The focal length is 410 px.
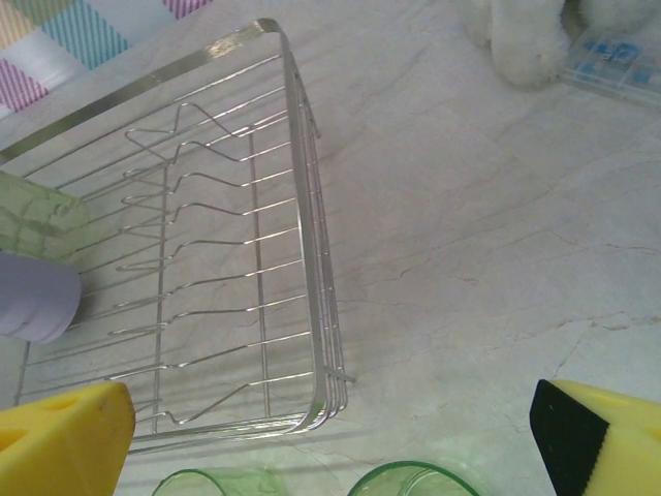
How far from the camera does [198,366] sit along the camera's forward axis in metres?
0.370

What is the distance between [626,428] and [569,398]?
1.3cm

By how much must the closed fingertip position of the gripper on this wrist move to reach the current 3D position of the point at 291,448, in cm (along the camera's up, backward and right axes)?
(-11.9, -21.9, -2.8)

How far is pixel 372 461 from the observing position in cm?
28.6

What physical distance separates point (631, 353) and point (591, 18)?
0.248 metres

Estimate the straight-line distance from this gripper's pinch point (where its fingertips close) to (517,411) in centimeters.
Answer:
22.0

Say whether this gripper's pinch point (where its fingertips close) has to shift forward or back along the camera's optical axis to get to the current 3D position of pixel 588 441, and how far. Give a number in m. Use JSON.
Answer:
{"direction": "back", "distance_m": 0.019}

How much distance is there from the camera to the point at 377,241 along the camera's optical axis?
0.341 metres

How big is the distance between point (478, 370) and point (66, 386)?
1.357ft

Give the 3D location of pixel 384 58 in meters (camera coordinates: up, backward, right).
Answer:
(0.191, -0.403, 0.059)

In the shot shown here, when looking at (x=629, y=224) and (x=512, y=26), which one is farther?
(x=512, y=26)

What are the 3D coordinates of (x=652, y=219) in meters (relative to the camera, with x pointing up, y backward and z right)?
(0.020, -0.266, 0.217)

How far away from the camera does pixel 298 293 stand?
354 mm

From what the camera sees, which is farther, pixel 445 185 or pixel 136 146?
pixel 136 146

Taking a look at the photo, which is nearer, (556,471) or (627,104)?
(556,471)

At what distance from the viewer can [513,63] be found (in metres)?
0.317

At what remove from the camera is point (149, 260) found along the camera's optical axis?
437mm

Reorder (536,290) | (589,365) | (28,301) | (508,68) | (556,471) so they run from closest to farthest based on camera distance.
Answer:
(556,471) → (589,365) → (536,290) → (508,68) → (28,301)

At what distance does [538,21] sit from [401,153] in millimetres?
137

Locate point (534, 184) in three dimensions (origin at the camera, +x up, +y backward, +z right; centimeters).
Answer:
(4.9, -30.5, 15.8)

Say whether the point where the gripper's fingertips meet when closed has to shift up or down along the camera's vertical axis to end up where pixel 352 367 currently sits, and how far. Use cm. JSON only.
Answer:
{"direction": "down", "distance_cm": 5.6}

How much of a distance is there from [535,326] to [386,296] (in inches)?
4.20

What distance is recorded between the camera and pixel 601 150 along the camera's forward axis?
29.3cm

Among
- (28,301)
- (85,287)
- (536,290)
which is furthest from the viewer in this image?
(85,287)

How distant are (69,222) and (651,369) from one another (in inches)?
21.99

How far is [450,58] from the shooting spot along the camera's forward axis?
372 mm

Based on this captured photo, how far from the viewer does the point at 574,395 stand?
0.262 ft
